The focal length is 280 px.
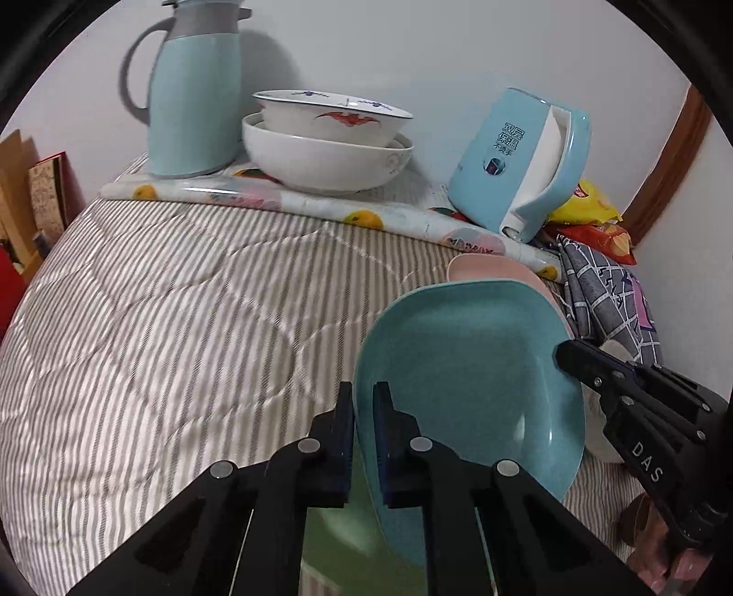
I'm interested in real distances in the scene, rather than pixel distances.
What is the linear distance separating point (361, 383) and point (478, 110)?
42.9 cm

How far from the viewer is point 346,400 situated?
0.103m

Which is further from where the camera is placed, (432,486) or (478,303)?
(478,303)

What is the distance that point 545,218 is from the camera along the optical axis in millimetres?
308

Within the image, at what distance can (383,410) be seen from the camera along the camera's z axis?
98 millimetres

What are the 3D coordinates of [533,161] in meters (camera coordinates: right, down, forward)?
(0.194, -0.177, 0.238)

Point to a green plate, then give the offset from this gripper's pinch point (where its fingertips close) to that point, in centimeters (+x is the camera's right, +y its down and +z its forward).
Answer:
(339,532), offset (-1.2, 8.2, -0.9)

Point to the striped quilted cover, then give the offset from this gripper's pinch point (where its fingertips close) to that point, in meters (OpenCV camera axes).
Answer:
(174, 312), offset (-0.138, -0.039, 0.043)

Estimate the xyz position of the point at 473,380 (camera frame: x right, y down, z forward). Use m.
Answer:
(0.064, 0.036, 0.151)

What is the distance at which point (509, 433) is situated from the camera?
14.1 centimetres

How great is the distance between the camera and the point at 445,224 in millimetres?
272

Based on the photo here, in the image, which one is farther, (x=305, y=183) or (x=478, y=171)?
(x=478, y=171)

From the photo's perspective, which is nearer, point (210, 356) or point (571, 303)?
point (210, 356)

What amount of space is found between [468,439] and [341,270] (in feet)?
0.538

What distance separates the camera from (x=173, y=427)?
13.2cm

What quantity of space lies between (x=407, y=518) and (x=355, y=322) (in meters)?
0.140

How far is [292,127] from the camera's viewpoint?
0.676 feet

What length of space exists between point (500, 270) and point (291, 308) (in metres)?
0.204

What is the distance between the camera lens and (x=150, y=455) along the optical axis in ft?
0.384
